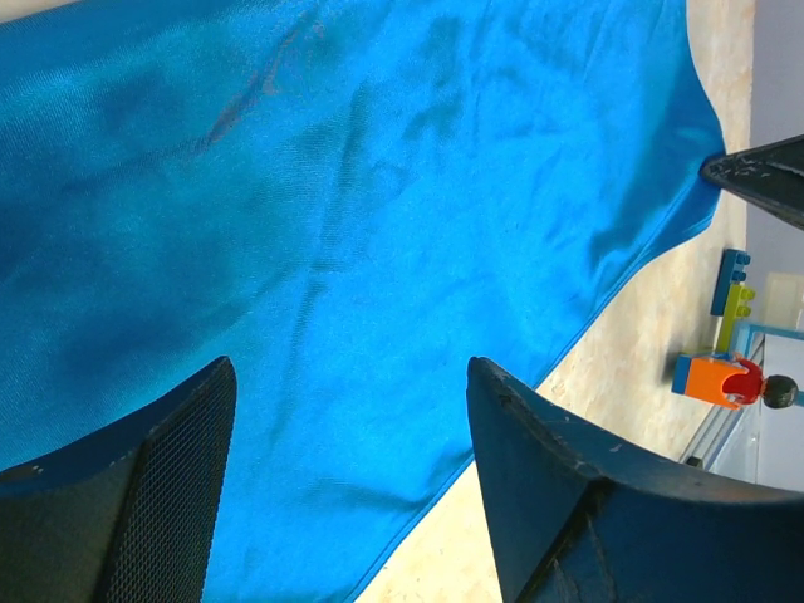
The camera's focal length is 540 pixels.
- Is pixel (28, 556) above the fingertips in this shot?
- no
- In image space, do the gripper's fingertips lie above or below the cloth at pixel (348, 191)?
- below
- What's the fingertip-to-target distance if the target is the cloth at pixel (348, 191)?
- approx. 8.3 centimetres
